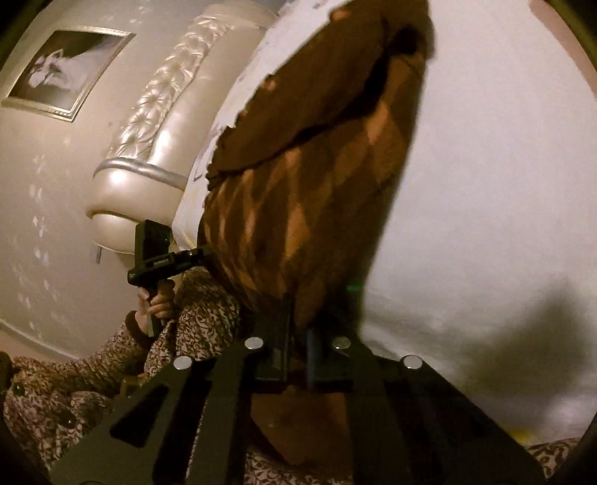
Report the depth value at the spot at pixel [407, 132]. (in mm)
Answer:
~113 mm.
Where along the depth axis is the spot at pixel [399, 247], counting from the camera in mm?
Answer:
~106 mm.
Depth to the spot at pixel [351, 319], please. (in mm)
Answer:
~122 mm.
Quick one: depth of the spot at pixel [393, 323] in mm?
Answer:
~100 mm.
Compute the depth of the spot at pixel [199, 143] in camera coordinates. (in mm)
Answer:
~1006 mm.
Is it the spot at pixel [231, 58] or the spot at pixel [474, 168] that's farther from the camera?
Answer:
The spot at pixel [231, 58].
